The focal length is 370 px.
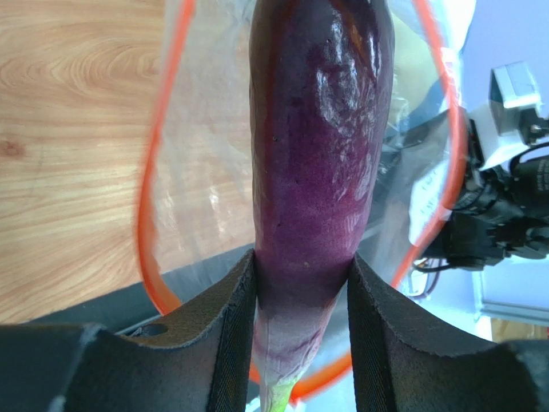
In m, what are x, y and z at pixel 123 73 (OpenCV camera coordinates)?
(-0.121, -0.107, 0.310)

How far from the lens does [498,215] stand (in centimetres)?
35.0

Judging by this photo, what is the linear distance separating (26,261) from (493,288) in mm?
875

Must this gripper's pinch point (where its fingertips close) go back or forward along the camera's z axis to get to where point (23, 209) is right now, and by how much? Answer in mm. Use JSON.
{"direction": "forward", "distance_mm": 115}

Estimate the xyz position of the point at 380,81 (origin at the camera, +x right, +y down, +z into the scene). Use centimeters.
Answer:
(2.7, -3.2, 9.3)

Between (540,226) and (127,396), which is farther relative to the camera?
(540,226)

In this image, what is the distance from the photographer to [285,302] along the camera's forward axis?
0.131 meters

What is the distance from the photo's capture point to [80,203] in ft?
0.941

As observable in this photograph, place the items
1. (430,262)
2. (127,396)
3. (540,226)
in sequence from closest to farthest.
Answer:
(127,396), (540,226), (430,262)

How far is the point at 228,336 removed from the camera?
8.3cm

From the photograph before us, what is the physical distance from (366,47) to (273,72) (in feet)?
0.074

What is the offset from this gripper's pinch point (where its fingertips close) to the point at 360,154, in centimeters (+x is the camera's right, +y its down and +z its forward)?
(1.2, -3.5, -4.6)

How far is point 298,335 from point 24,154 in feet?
0.763

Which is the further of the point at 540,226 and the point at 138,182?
the point at 540,226

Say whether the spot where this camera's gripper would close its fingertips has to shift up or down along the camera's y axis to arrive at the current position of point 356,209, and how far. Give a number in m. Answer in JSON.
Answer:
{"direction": "up", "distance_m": 0.019}

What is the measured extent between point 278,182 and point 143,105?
0.253 m

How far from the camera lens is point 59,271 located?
277mm

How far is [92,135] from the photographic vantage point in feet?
0.962

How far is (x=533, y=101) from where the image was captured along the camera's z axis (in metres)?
0.254

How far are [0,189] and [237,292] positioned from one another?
0.232 meters

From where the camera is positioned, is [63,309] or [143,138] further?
[143,138]

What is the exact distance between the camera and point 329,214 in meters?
0.110

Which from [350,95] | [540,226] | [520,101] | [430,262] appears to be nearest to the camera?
[350,95]

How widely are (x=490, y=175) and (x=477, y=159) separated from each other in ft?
0.157

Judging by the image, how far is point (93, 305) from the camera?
291 millimetres

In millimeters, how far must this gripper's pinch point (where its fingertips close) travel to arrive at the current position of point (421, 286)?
553

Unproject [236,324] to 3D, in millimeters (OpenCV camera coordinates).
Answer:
(-9, 29, 92)
